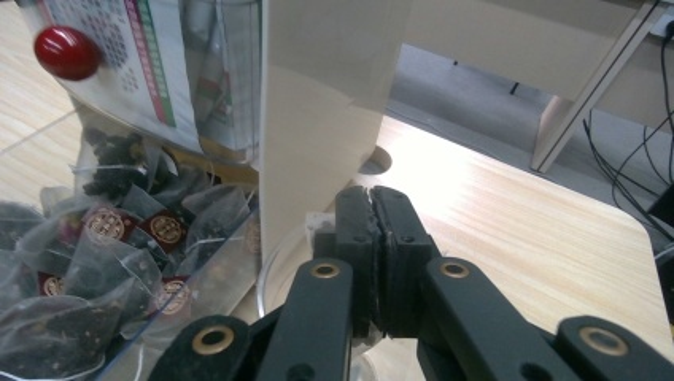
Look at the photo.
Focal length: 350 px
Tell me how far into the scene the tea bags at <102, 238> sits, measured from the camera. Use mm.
155 millimeters
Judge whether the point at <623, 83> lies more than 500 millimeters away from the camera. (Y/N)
Y
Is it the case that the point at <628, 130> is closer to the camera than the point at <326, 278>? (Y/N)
N
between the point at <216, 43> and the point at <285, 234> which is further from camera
the point at <285, 234>
